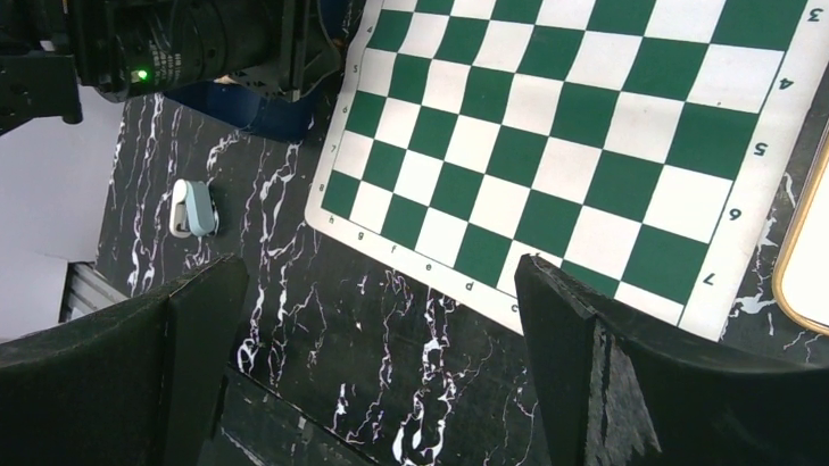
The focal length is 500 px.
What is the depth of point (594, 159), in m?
0.31
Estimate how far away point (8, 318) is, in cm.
70.6
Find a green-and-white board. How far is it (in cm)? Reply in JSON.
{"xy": [574, 99], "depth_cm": 32.3}
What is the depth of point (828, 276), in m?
0.24
